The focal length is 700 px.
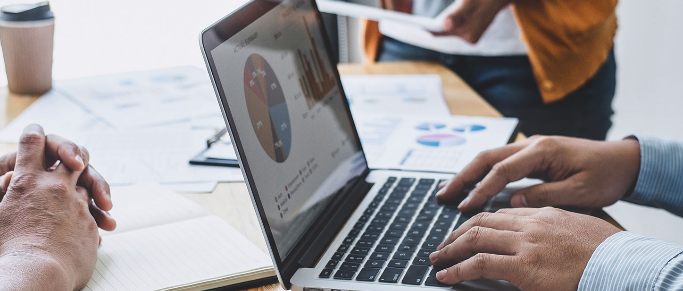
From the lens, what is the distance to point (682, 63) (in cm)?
198

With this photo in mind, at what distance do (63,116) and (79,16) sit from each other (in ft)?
3.47

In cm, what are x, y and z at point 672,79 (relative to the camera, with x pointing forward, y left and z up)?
(203, -93, 19)

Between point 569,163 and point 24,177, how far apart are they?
649 mm

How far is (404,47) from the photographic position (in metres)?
1.71

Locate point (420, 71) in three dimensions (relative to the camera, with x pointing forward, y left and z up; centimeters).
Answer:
(161, -18, 17)

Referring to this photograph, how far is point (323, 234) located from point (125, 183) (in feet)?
1.20

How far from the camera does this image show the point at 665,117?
6.81ft

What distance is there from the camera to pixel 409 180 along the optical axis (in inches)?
38.2

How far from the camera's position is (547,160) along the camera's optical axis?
2.97ft

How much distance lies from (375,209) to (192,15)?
1.70m

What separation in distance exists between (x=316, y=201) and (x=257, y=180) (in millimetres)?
130

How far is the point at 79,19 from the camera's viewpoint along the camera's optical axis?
2.21 m

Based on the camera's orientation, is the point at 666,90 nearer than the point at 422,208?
No

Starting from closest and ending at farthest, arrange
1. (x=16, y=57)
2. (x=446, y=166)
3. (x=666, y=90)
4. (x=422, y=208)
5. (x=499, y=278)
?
1. (x=499, y=278)
2. (x=422, y=208)
3. (x=446, y=166)
4. (x=16, y=57)
5. (x=666, y=90)

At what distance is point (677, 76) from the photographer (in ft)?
6.59

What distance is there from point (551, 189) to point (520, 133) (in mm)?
384

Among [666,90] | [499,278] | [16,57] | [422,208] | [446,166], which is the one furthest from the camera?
[666,90]

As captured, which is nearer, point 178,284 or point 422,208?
point 178,284

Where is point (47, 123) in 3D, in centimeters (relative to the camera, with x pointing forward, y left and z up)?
(123, 52, 4)

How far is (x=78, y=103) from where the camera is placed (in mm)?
1343

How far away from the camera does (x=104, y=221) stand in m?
0.78

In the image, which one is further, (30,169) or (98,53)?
(98,53)
